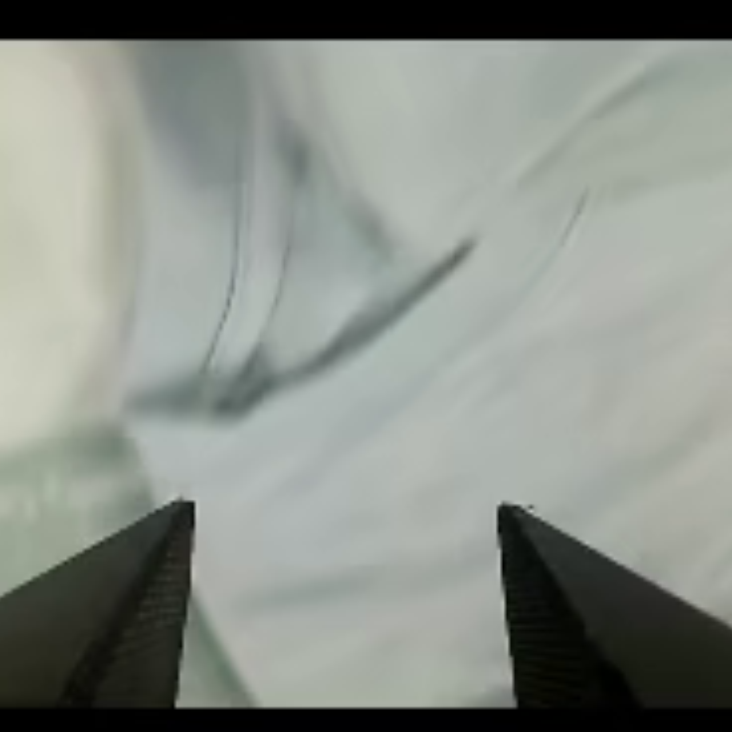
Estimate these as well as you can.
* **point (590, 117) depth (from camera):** 227 mm
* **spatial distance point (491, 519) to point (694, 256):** 100 mm
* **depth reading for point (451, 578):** 310 mm
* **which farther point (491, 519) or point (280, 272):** point (491, 519)
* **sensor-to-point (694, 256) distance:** 265 mm
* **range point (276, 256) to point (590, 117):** 81 mm
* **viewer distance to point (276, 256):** 217 mm
